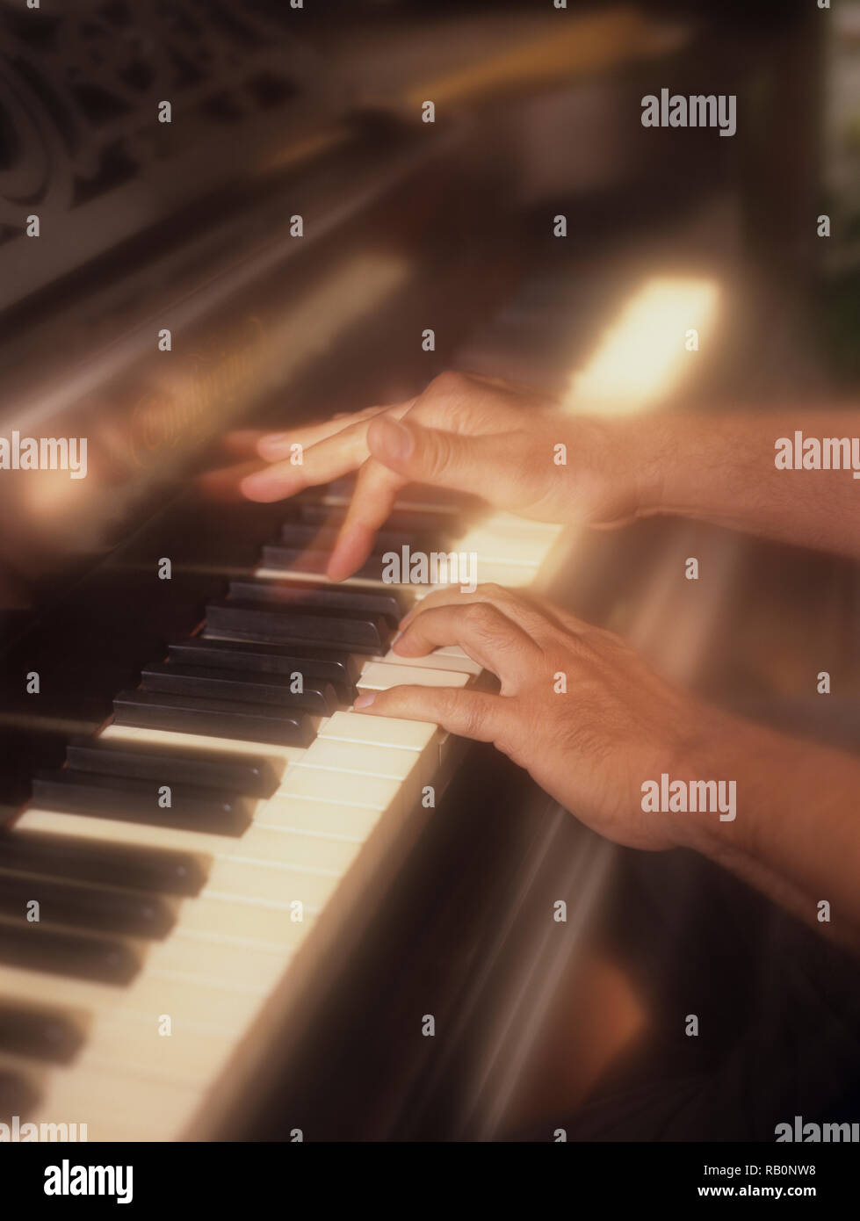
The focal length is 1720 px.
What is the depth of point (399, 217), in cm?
85.3
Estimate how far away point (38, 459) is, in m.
0.620
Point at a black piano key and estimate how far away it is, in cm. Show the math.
Position in the image: (143, 802)
Edges: (33, 785), (250, 817)
Apparent span = √((250 − 33)² + (817 − 785)²) = 219 px
Real span ≈ 8.3 cm
Depth = focal length × real span ÷ apparent span = 1720 × 8.3 ÷ 219 = 65.2 cm
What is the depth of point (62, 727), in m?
0.668
